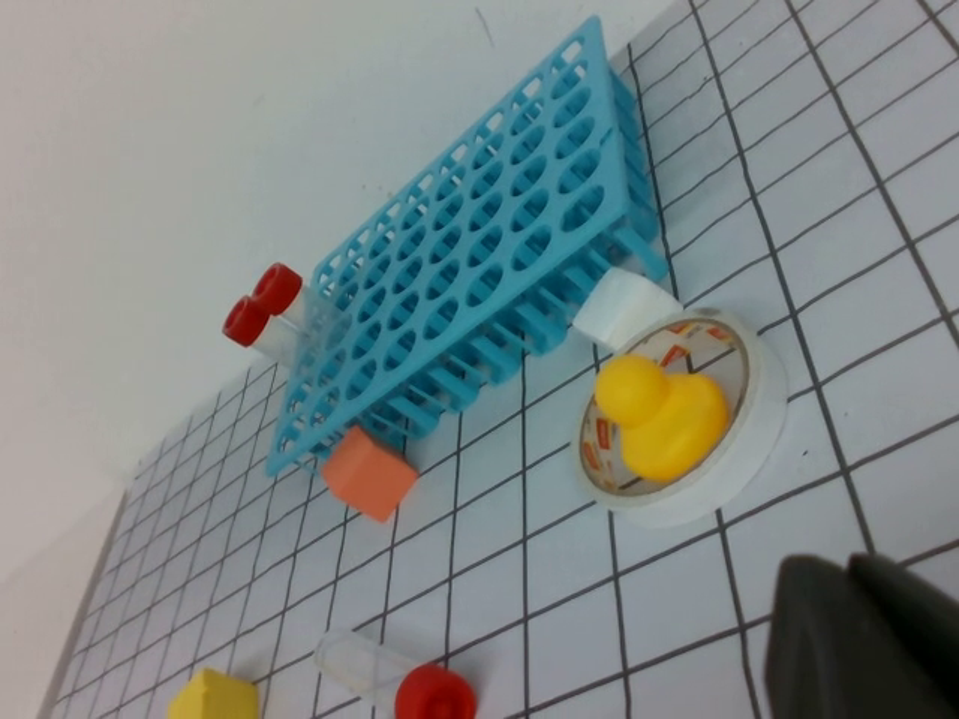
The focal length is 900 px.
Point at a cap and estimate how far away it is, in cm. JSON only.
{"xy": [435, 692], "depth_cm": 35.9}
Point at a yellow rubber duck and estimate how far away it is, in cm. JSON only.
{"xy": [670, 418], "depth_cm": 33.8}
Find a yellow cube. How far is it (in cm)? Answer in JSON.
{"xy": [212, 695], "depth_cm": 47.3}
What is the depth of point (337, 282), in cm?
60.6
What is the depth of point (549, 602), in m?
0.370
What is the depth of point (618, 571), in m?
0.352
